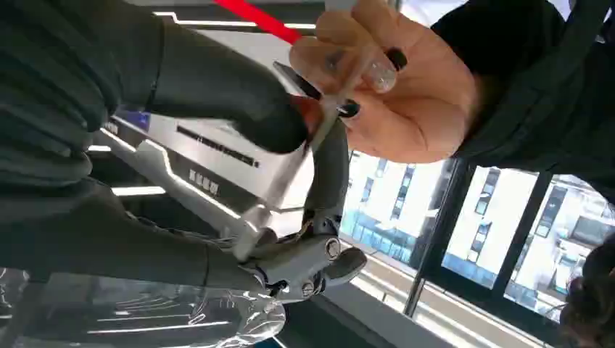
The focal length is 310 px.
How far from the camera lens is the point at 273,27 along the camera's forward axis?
1027 mm

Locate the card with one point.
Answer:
(291, 170)
